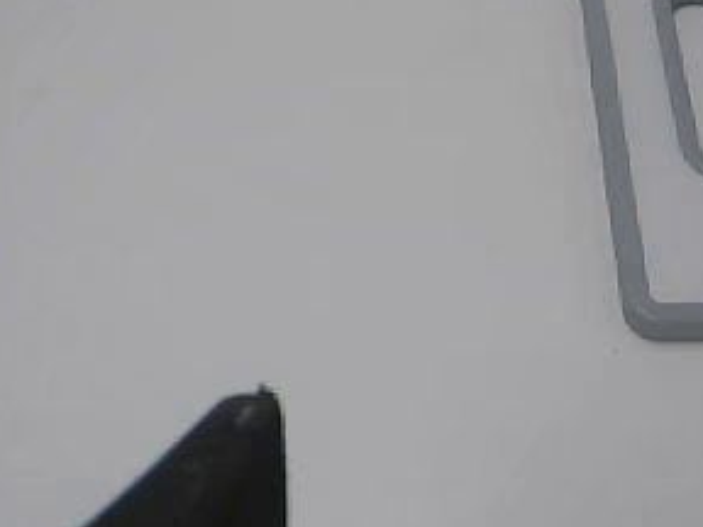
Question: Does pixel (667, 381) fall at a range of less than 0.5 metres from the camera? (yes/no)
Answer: Yes

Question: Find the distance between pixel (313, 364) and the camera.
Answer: 0.394 metres

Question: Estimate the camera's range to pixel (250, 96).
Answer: 0.464 metres

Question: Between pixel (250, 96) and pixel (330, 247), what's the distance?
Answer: 0.080 metres

